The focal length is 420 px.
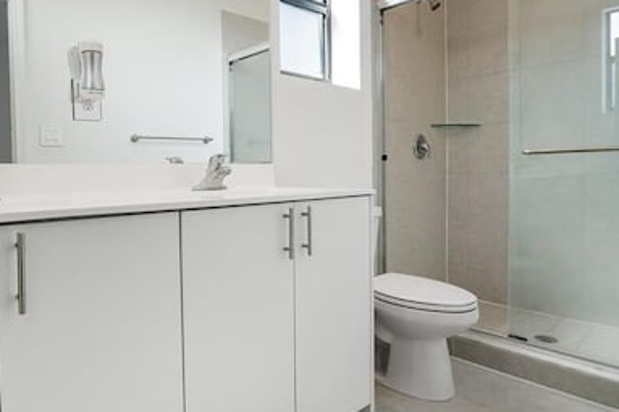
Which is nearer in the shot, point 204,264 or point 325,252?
point 204,264

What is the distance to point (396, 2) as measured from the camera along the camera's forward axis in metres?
2.31

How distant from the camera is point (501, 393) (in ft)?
6.49

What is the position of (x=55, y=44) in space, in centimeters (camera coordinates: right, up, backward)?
(-78, 50, -117)

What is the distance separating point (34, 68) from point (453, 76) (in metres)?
2.54

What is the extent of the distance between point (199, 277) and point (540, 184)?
223cm

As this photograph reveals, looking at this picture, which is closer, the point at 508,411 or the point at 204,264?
the point at 204,264

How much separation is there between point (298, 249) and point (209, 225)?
334 millimetres

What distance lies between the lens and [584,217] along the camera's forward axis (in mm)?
2515

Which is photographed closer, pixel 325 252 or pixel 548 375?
pixel 325 252

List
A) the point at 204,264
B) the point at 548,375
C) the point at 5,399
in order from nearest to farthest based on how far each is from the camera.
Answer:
the point at 5,399, the point at 204,264, the point at 548,375

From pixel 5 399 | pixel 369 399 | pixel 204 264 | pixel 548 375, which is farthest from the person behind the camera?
pixel 548 375

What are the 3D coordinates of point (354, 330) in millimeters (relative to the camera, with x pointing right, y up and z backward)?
(147, -433, -1538)

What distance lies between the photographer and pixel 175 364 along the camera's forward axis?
101 cm

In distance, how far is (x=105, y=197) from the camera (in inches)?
44.1

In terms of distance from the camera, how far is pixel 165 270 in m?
0.98

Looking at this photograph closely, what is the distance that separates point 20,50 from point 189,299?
2.88ft

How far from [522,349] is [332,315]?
118cm

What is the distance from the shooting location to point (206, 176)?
1488mm

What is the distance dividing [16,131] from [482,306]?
8.68ft

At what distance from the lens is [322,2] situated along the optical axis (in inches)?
88.5

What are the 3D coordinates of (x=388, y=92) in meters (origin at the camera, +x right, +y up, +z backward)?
(0.44, 0.66, -2.44)

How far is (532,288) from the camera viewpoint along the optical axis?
8.52ft
